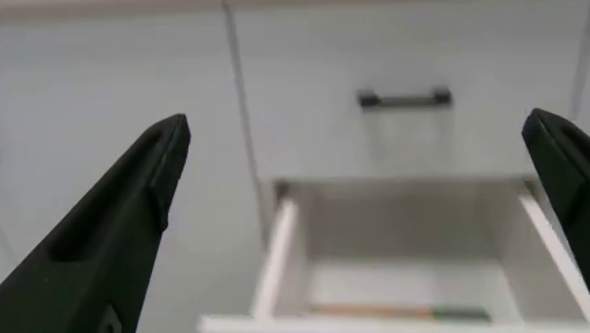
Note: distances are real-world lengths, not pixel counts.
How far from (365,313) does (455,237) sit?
0.204 m

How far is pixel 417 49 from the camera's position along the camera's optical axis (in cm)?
46.3

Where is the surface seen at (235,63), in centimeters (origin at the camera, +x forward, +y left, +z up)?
(49.2, 6.5, 11.4)

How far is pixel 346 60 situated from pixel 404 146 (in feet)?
0.405

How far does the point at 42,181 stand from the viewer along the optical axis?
0.600 metres

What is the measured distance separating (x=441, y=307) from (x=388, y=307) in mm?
72

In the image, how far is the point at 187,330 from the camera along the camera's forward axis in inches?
27.41

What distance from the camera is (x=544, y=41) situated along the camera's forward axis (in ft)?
1.458

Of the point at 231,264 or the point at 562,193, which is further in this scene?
the point at 231,264

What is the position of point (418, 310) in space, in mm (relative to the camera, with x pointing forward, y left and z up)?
(586, -165, -191)

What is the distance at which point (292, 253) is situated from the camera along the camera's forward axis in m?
0.539

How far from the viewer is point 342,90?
0.493m

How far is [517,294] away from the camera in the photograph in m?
0.569

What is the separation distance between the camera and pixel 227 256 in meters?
0.619

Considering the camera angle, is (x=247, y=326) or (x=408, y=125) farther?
(x=408, y=125)

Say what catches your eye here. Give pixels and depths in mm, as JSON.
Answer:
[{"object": "open drawer", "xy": [282, 264], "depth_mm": 493}, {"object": "chopsticks", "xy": [398, 311], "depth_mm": 587}]
